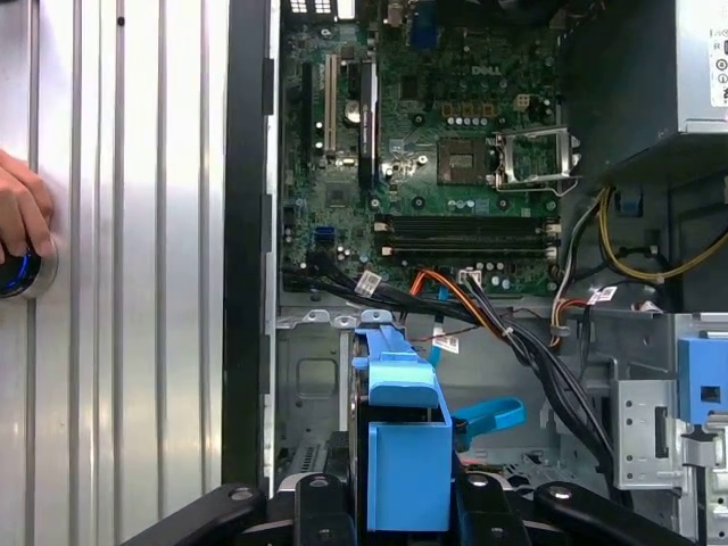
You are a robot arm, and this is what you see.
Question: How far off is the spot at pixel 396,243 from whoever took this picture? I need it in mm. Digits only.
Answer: 385

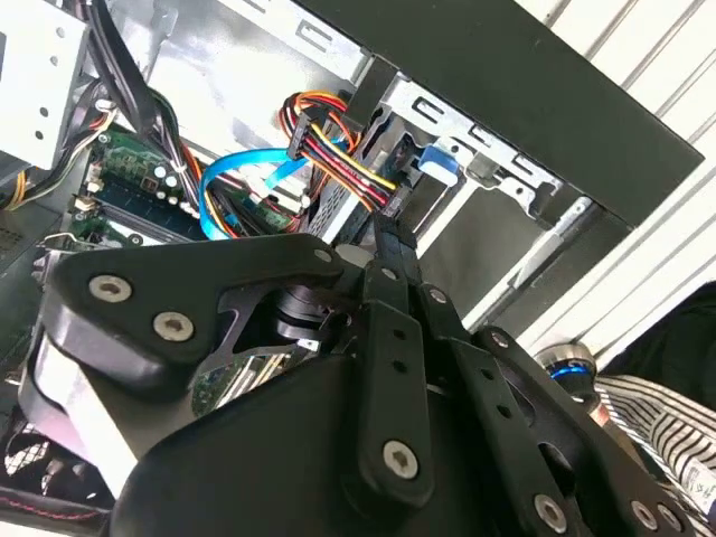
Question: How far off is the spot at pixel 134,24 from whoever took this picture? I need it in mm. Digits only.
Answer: 236

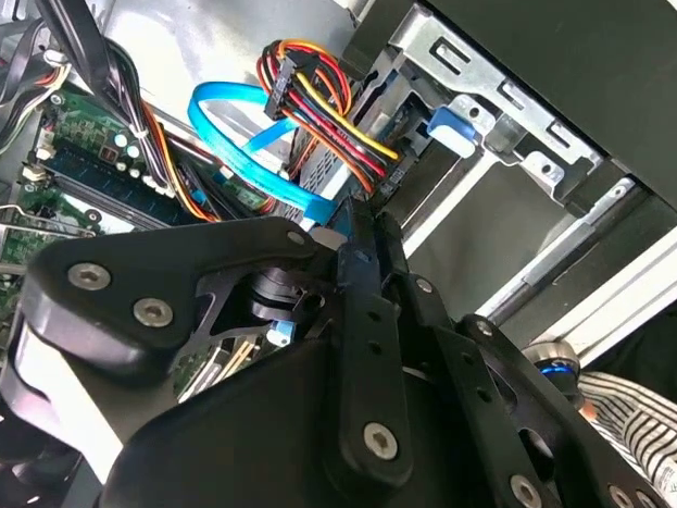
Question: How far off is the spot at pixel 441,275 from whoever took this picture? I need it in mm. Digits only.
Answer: 257

